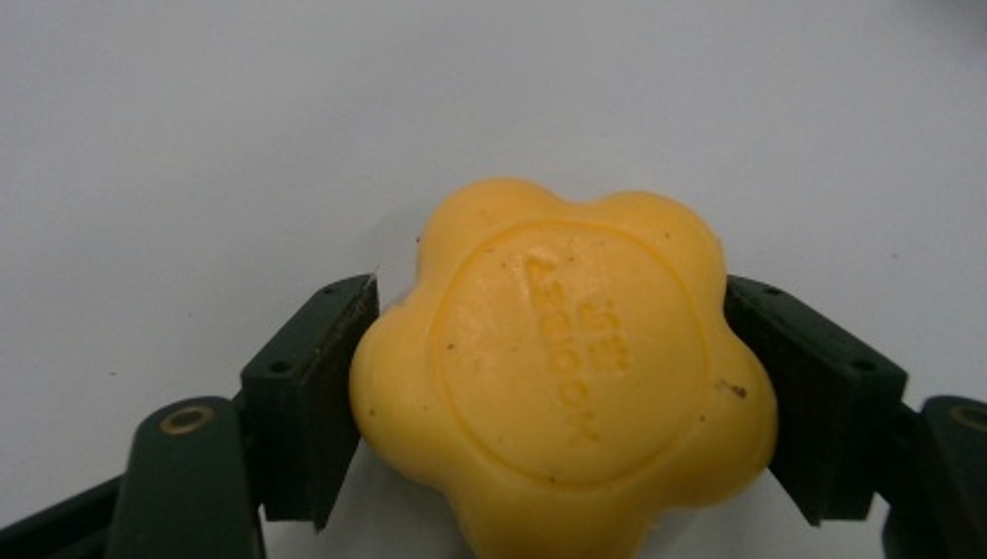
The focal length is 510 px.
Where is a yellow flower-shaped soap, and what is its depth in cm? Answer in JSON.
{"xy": [564, 378], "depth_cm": 6.4}
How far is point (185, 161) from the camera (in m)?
0.122
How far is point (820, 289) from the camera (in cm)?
11.5
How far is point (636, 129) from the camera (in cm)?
12.8
